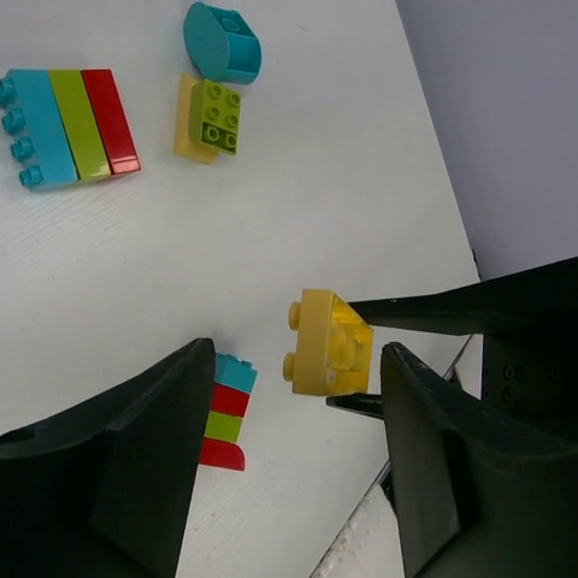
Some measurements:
To put the blue brick at pixel (31, 119) where the green brick at pixel (213, 121) is, should it go right or left in the photo?
Right

Is the green brick at pixel (213, 121) too wide to be grasped by fingers that can open only to 0.01 meters? Reply YES or NO.
YES

